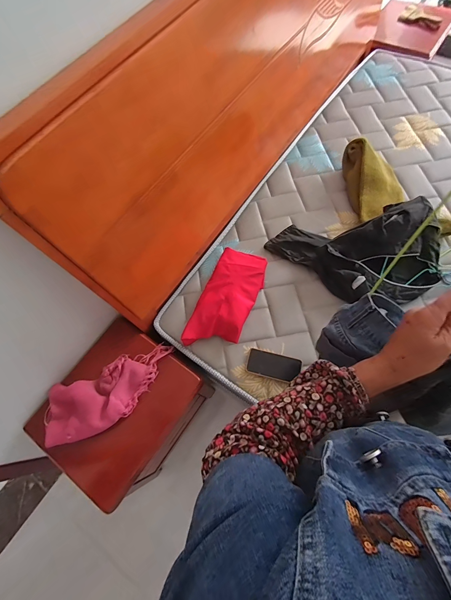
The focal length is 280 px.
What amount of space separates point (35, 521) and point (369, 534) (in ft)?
4.954

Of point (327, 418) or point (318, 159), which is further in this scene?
point (318, 159)

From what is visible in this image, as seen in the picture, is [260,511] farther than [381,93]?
No

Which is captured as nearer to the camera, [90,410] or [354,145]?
[90,410]

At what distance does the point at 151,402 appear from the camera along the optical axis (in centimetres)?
84.7

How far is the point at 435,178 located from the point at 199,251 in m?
0.930

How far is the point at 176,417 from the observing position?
84.1cm

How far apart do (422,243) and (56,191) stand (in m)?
0.998

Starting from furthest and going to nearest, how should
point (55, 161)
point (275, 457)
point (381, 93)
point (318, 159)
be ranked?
1. point (381, 93)
2. point (318, 159)
3. point (55, 161)
4. point (275, 457)

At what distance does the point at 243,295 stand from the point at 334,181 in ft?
1.988

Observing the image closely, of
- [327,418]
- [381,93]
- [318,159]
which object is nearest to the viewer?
[327,418]

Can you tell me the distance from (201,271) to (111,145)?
19.64 inches

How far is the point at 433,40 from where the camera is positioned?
55.48 inches

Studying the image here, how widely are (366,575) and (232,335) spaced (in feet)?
2.438

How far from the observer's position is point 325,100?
4.019 ft

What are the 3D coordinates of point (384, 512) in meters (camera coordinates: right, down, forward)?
(0.092, 0.123, 0.164)

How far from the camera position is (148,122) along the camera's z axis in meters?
0.615

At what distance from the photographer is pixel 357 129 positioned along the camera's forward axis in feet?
3.982

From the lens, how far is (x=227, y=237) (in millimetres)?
1056

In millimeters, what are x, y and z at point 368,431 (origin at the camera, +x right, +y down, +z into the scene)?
(132, 122, 263)

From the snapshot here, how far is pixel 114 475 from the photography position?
0.775 metres

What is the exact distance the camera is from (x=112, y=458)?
30.89 inches

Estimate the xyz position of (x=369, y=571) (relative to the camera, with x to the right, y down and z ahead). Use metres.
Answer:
(0.063, 0.120, 0.125)
